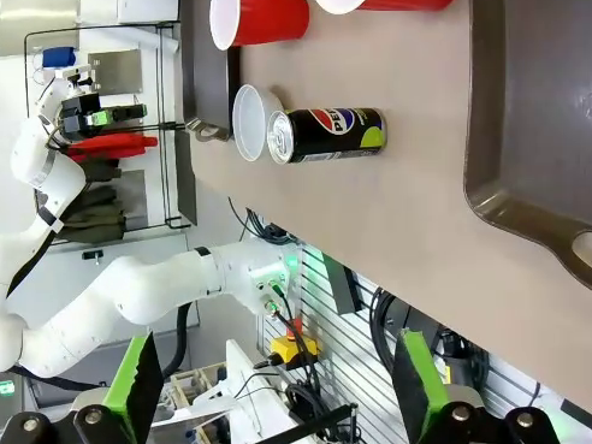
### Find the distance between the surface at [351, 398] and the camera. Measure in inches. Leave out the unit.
33.3

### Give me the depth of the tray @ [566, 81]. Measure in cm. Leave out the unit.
26.2

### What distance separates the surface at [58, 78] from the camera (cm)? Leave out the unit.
74.2

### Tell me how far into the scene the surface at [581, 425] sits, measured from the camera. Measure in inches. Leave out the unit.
15.5

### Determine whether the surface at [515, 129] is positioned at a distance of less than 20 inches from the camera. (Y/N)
Y.

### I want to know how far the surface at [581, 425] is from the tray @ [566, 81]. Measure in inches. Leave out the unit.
15.2

